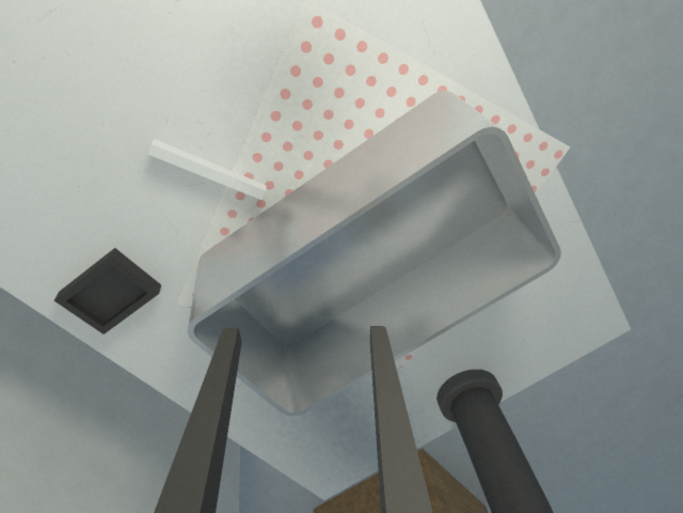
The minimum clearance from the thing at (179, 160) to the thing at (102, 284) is 11 centimeters.
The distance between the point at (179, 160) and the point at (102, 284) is 17 centimeters.
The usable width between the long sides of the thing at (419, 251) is 15 centimeters.
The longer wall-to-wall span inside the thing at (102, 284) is 7 centimeters.
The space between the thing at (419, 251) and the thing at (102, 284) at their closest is 5 centimeters.
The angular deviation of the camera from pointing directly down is 34 deg.
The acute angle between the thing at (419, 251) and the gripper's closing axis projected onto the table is 33 deg.
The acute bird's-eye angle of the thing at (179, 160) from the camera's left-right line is 29 deg.
